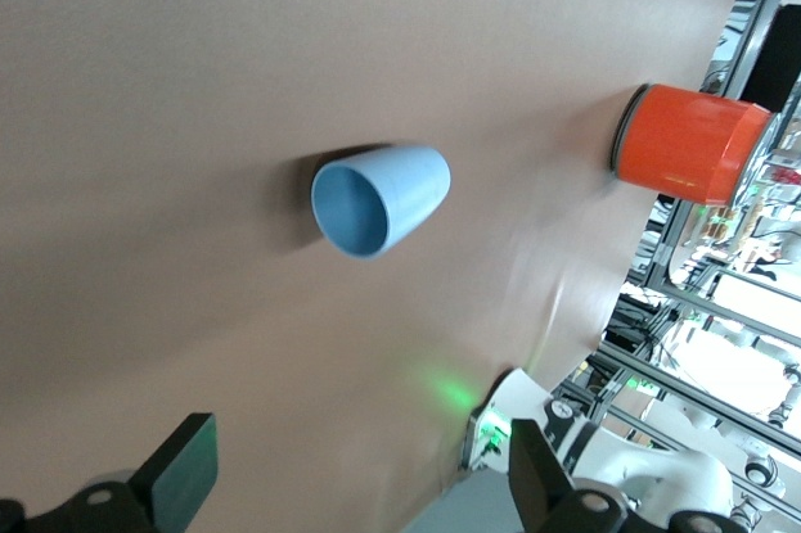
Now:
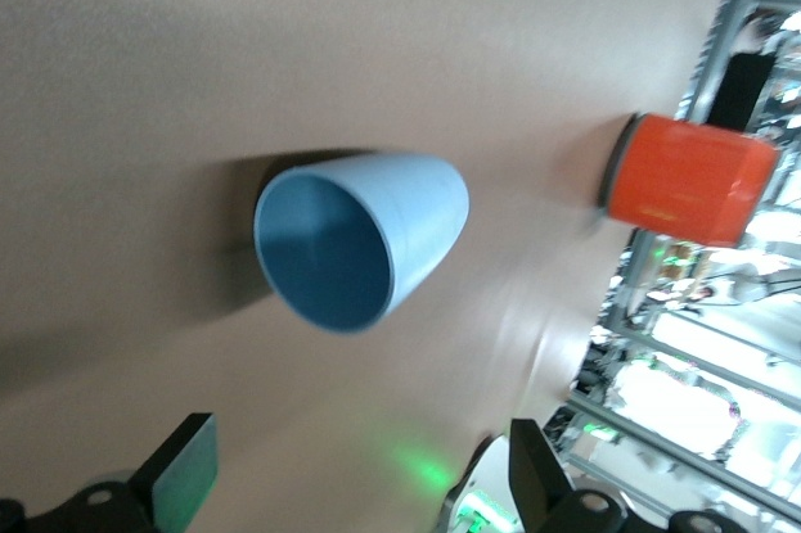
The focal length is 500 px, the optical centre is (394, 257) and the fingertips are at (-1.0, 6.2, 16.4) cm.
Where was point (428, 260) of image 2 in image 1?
[414, 216]
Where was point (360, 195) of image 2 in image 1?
[369, 178]
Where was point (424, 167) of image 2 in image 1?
[415, 156]
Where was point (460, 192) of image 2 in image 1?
[442, 170]
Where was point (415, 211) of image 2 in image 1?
[405, 185]
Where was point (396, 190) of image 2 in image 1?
[393, 174]
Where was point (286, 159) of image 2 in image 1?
[330, 153]
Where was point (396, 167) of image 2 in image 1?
[396, 158]
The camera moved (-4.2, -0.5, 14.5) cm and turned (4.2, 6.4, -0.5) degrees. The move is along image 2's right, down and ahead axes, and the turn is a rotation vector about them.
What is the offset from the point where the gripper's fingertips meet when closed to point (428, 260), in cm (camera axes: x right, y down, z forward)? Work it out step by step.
Match in image 1: (414, 216)
Lens distortion: small
Corrected for the turn = (414, 216) rotated by (-4.2, -6.4, 0.5) degrees = (358, 253)
Parallax in x = 358 - 428 = -70 px
Pixels from centre = 358 - 394 = -36 px
Depth = (focal length × move right - pixels from centre × move ahead) / parallax = (500 × (-4.2) - (-36) × 14.5) / (-70) = (-2100 - (-522)) / (-70) = -1578 / (-70) = 22.5 cm
Right of the camera = (x - centre x) × depth / focal length = (428 - 394) × 22.5 / 500 = 1.5 cm
Down from the camera = (y - centre y) × depth / focal length = (260 - 257) × 22.5 / 500 = 0.1 cm
From the fingertips = (right, down, depth) - fingertips = (1.5, 0.1, 22.5) - (-1.0, 6.2, 16.4) = (2.5, -6.1, 6.1) cm
Would closing now pinch that exact spot? no
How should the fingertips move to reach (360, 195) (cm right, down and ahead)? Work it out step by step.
Match in image 1: (369, 178)
Lens distortion: small
Corrected for the turn = (369, 178) rotated by (-4.2, -6.4, 0.5) degrees = (313, 214)
Parallax in x = 313 - 360 = -47 px
Pixels from centre = 313 - 394 = -81 px
Depth = (focal length × move right - pixels from centre × move ahead) / parallax = (500 × (-4.2) - (-81) × 14.5) / (-47) = (-2100 - (-1174.5)) / (-47) = -925.5 / (-47) = 19.7 cm
Right of the camera = (x - centre x) × depth / focal length = (360 - 394) × 19.7 / 500 = -1.3 cm
Down from the camera = (y - centre y) × depth / focal length = (195 - 257) × 19.7 / 500 = -2.4 cm
From the fingertips = (right, down, depth) - fingertips = (-1.3, -2.4, 19.7) - (-1.0, 6.2, 16.4) = (-0.3, -8.6, 3.3) cm
Would closing now pinch that exact spot? no
